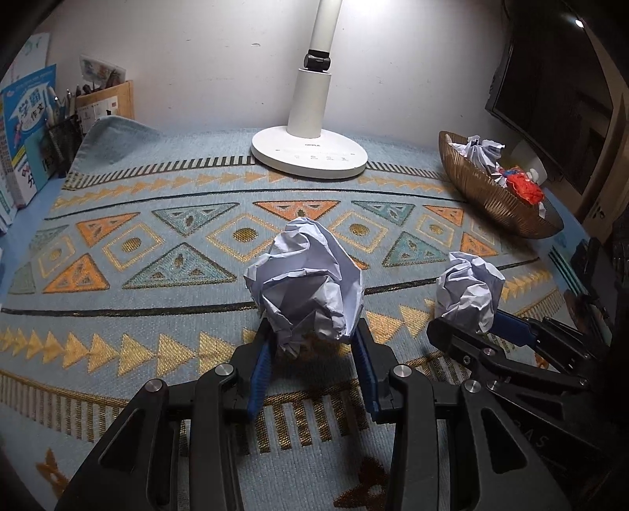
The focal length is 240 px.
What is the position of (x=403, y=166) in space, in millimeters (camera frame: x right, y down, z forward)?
(147, -155, 348)

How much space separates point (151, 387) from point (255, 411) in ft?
0.123

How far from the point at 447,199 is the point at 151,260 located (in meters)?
0.364

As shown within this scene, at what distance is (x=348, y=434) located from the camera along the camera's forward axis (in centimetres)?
10.2

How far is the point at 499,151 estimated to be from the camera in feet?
0.672

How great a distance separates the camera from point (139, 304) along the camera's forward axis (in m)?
0.128

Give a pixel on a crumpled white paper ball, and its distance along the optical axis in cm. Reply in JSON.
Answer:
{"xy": [307, 283], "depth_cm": 9.6}

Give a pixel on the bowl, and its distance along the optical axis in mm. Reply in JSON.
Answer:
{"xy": [484, 197], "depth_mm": 244}

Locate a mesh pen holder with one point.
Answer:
(65, 142)

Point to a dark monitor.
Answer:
[550,98]

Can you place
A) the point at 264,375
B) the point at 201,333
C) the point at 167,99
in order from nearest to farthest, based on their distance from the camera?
the point at 264,375 < the point at 201,333 < the point at 167,99

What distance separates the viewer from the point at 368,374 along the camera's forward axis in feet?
0.259

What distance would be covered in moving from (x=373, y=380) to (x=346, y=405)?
0.054m

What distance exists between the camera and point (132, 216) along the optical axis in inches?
7.06

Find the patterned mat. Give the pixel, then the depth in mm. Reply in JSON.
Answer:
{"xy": [157, 244], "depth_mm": 164}

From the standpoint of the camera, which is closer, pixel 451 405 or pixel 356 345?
pixel 451 405

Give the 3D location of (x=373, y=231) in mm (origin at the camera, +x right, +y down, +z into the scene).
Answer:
(57, -29, 217)

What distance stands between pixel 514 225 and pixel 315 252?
307 mm

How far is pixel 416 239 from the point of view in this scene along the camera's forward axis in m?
0.221

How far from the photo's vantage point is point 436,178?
0.348m

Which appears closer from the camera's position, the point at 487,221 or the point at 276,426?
the point at 276,426

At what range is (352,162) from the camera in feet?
0.909
